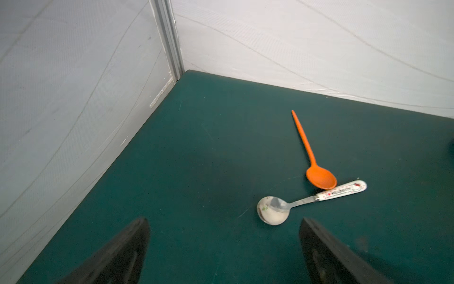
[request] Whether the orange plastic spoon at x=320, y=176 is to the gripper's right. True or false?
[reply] True.
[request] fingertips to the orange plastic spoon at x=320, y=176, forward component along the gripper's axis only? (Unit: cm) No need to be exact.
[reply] 14 centimetres ahead.
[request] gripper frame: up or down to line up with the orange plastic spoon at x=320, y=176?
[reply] It's down in the gripper's frame.
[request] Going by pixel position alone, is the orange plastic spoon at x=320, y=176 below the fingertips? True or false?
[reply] False.
